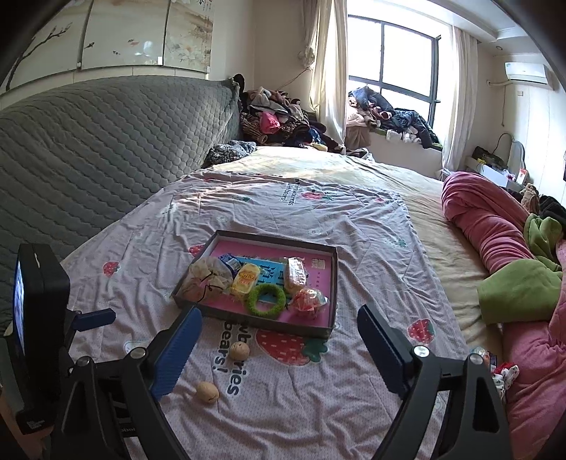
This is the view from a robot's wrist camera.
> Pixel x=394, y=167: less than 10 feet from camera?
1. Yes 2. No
1. Yes
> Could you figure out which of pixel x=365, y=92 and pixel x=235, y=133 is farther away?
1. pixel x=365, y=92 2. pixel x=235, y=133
1. pixel x=365, y=92
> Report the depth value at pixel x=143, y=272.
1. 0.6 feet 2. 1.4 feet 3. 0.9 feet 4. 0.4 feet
2. 1.4 feet
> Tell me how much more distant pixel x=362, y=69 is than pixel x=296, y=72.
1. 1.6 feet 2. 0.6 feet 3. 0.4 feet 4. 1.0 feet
4. 1.0 feet
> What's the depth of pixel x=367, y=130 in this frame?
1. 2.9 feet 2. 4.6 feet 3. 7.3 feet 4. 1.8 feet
3. 7.3 feet
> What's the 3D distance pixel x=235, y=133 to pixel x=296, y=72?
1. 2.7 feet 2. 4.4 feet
2. 4.4 feet
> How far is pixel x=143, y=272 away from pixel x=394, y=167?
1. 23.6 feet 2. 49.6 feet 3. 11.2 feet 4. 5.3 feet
4. 5.3 feet
